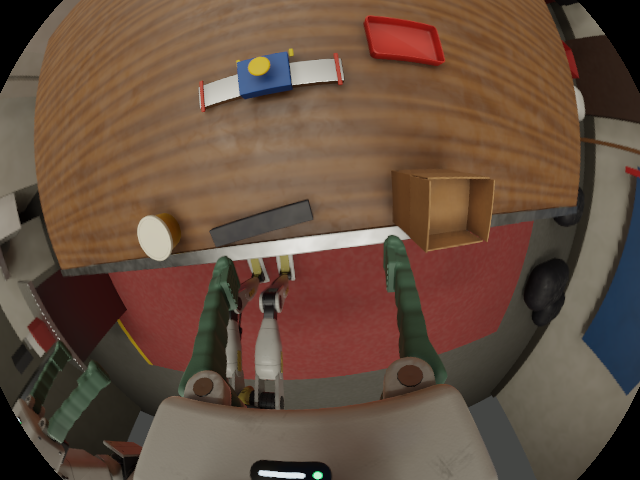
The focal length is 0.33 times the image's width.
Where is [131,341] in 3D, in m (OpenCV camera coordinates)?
(-2.526, 1.360, 1.804)

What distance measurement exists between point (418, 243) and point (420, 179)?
10.1 centimetres

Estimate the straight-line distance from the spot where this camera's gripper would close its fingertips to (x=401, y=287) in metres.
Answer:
0.09

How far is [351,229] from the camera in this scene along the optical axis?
1.422 feet

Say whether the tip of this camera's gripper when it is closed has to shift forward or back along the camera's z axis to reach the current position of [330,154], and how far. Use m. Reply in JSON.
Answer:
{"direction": "forward", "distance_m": 0.200}

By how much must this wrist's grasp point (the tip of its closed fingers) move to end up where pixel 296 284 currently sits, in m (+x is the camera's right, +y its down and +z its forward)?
(-0.156, 0.295, 1.295)

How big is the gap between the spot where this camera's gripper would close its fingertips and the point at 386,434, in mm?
146

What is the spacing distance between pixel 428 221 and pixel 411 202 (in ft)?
0.19

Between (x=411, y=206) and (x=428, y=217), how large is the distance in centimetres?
5.7

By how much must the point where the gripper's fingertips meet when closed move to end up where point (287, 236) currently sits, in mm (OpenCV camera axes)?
(-57, -26, 259)

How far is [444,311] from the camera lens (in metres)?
1.66

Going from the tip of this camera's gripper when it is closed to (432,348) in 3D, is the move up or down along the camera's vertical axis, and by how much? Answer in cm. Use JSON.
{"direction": "down", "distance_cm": 2.4}

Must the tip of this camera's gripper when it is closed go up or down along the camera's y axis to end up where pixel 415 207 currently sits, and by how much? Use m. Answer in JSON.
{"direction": "up", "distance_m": 0.069}

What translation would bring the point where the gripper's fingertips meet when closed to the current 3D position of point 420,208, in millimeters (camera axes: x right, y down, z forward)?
(158, -66, 112)

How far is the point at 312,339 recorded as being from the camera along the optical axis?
1697mm

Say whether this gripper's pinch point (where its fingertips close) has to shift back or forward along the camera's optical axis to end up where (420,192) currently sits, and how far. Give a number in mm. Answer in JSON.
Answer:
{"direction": "forward", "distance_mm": 104}

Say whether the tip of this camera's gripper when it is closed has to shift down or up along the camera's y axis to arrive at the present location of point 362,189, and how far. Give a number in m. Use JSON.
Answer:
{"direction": "up", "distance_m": 0.118}

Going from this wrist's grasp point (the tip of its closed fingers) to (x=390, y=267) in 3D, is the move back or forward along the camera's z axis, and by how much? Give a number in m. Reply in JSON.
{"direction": "back", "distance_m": 0.040}

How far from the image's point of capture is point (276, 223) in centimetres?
40.4

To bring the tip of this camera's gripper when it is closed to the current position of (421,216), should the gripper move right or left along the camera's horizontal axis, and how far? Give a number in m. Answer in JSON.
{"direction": "right", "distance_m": 0.160}
